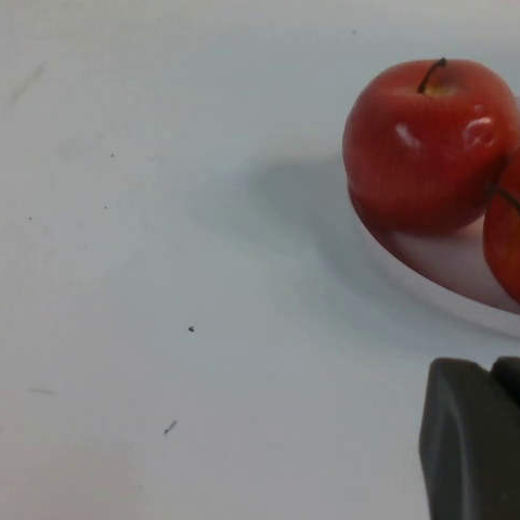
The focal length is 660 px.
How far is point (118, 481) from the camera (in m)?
0.240
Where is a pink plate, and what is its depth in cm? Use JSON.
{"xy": [444, 271], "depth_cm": 30.8}
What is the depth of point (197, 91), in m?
0.462
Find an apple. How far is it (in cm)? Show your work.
Position in the image: (432, 134)
Endpoints: (432, 61), (432, 233)
Size in pixels = 233 - 61 = 172 px
True size ≈ 7.8 cm
Distance = focal length · true size / size in pixels = 660 · 7.8 / 172 = 29.9 cm
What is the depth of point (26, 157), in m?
0.408
